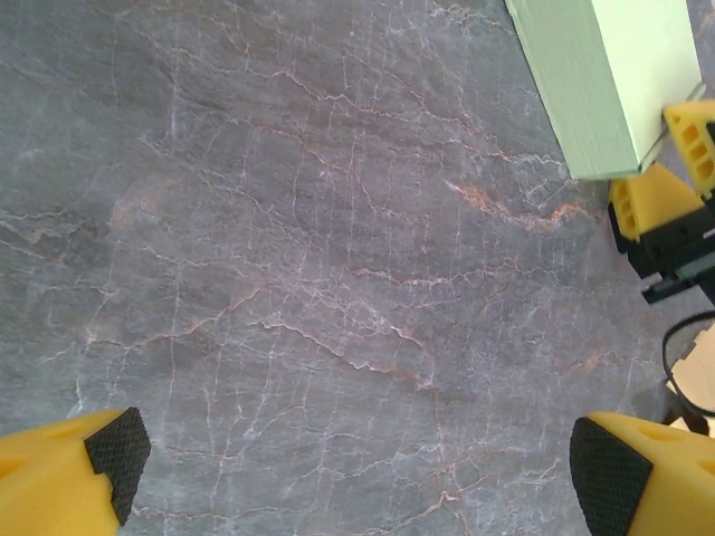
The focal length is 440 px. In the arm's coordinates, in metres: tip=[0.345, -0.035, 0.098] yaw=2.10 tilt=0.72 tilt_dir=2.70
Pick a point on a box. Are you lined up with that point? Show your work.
Box: at (609, 60)
Where the gripper would land, going straight down: (221, 349)
Error right in the picture ≈ 0.197 m
Error up in the picture ≈ 0.133 m
Picture right, in the arm's axes = (cos(yaw), sin(yaw)) = (cos(2.10), sin(2.10)) = (-0.505, 0.863)
Picture up, in the arm's axes = (-sin(yaw), cos(yaw)) = (-0.863, -0.505)
Move = error right · picture right + error up · picture up = 0.197 · (-0.505, 0.863) + 0.133 · (-0.863, -0.505) = (-0.214, 0.103) m
Goal = tip + move = (0.345, -0.035) + (-0.214, 0.103) = (0.131, 0.068) m
Length of the move = √((-0.214)² + 0.103²) = 0.237 m
Lined up (within 0.02 m)? 0.237 ≥ 0.02, so no
